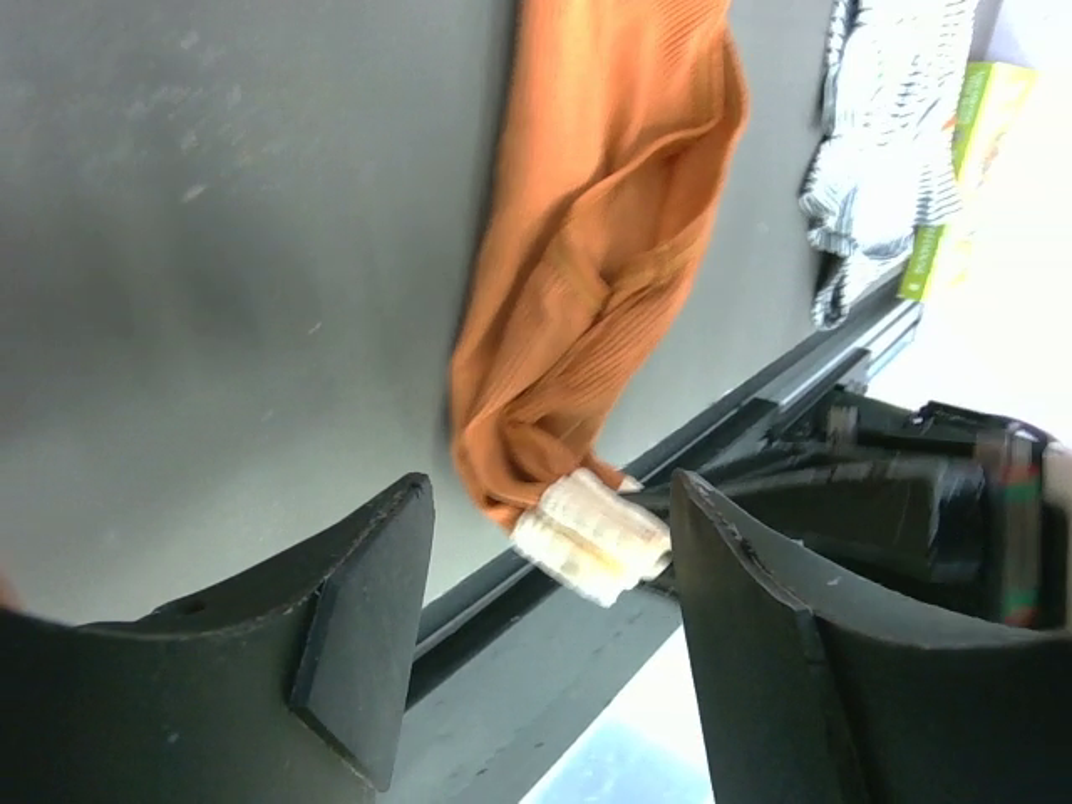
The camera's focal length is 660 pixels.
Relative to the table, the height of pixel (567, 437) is three centimetres.
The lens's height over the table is fourteen centimetres.
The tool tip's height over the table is six centimetres.
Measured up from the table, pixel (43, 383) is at zero centimetres.
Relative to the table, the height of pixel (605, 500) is five centimetres.
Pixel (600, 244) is two centimetres above the table.
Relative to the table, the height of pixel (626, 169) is two centimetres.
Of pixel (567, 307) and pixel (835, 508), pixel (835, 508) is higher.
